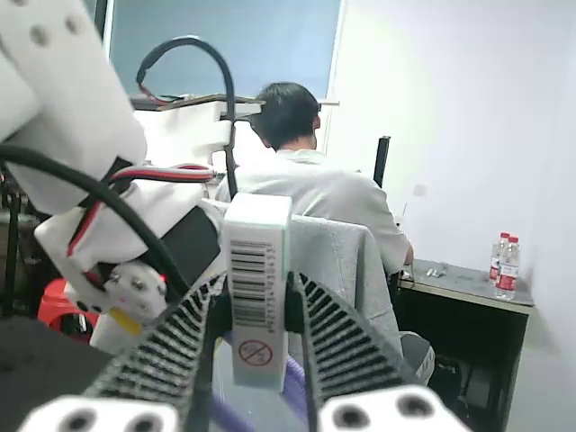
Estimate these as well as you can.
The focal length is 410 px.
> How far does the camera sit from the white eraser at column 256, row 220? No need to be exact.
The white eraser at column 256, row 220 sits about 4 inches away.
